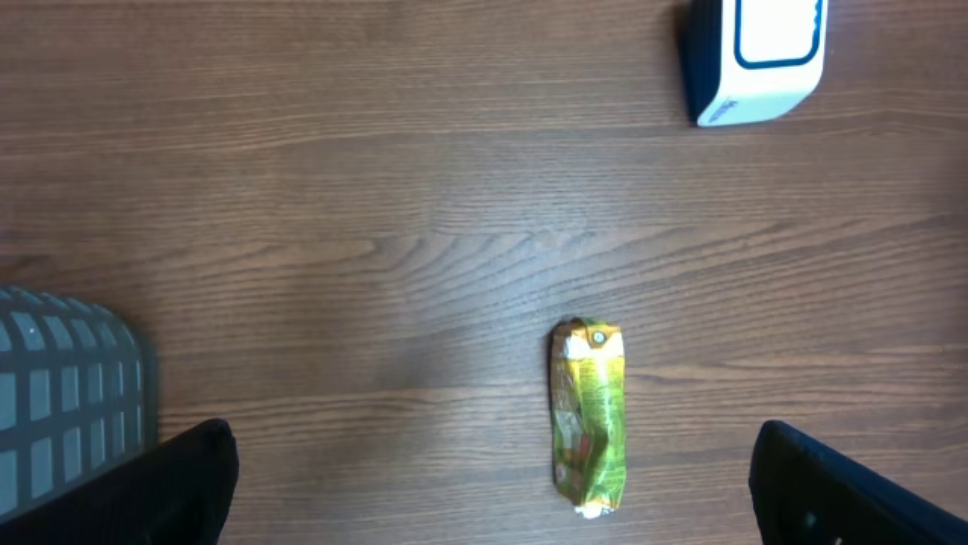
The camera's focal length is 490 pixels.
Input: Give the lateral move that would center the gripper on the grey basket @ (79,385).
A: left by 24 centimeters
B: right by 24 centimeters
Output: A
